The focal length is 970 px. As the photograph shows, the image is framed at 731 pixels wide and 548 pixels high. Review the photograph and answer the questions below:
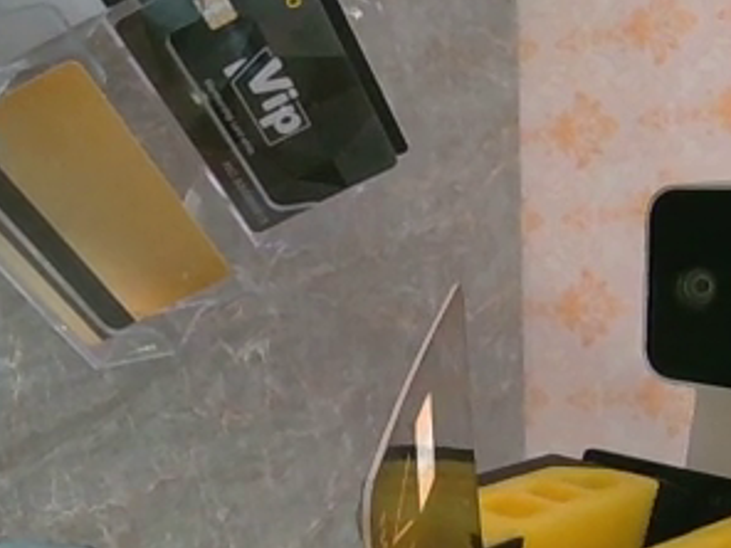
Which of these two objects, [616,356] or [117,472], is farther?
[616,356]

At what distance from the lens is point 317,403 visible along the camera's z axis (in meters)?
0.45

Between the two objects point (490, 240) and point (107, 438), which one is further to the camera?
point (490, 240)

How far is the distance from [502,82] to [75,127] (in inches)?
19.22

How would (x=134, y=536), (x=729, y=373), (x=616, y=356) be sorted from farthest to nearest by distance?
(x=616, y=356)
(x=134, y=536)
(x=729, y=373)

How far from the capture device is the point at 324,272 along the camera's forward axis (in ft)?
1.53

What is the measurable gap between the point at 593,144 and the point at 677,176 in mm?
70

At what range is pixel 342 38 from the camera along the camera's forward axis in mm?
291

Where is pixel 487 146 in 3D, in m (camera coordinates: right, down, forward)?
(0.084, -0.086, 0.677)

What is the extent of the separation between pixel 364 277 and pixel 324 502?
117 millimetres

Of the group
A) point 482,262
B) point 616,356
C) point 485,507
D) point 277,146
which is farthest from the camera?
point 616,356

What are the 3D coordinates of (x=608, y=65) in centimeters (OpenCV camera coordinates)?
(19.0, -16.2, 77.0)

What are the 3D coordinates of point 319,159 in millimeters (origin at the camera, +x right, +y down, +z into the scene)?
(-14, -36, 316)

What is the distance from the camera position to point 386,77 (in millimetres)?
539

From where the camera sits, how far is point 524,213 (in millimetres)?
784

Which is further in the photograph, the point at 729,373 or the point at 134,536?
the point at 134,536

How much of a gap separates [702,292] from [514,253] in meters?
0.52

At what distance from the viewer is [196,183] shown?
0.985ft

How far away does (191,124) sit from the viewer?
0.30 m

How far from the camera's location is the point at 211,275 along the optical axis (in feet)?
1.00

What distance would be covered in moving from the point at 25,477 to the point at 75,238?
0.246 ft

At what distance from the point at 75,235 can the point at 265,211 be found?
0.210ft

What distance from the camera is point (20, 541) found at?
0.29 metres
